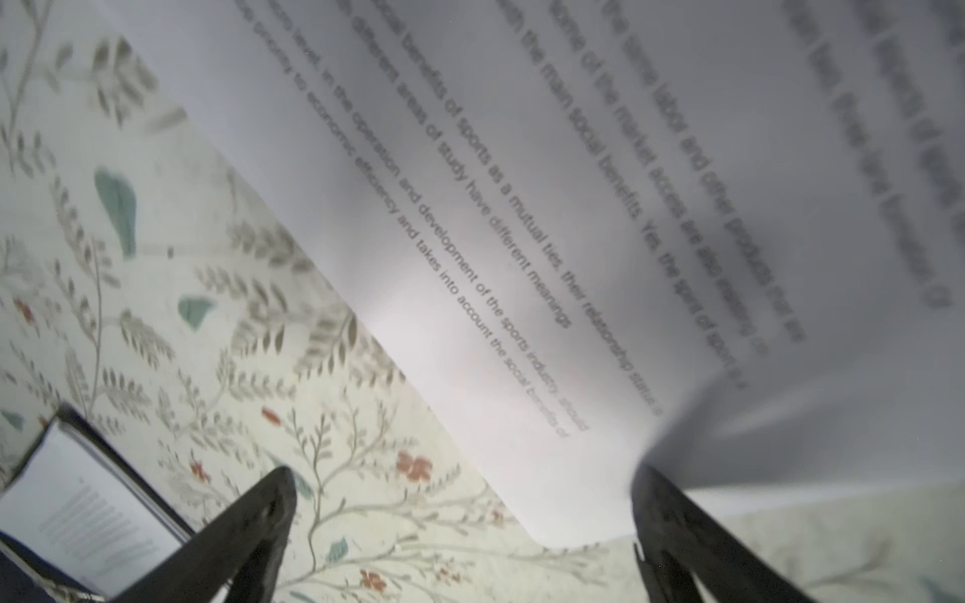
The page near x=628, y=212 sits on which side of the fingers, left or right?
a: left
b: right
b: right
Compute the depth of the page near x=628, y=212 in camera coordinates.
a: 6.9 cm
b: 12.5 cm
a: 6.9 cm
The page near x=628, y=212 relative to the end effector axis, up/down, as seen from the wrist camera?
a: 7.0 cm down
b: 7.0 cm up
b: 7.0 cm up
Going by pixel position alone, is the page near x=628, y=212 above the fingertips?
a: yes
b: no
a: yes
